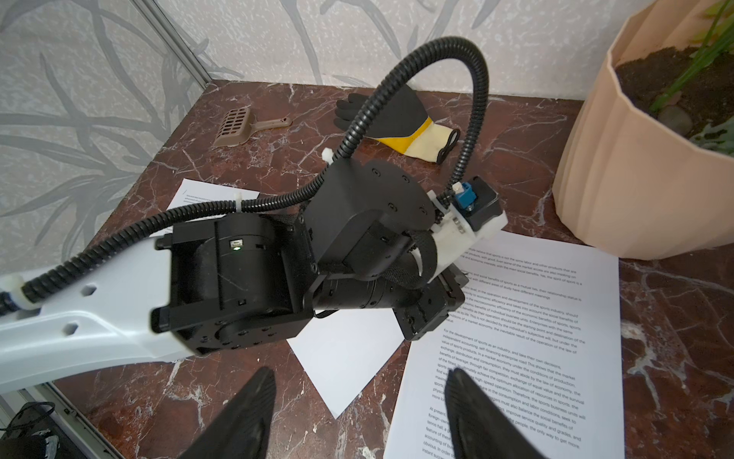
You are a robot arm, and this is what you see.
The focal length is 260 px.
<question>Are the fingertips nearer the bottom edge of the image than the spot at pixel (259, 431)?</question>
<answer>no</answer>
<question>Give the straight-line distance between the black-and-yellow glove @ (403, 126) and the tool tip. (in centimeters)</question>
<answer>42.6 cm</answer>
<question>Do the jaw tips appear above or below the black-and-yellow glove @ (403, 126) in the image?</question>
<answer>below</answer>
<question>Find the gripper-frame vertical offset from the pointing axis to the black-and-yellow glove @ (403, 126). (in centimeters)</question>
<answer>up: 3.9 cm</answer>
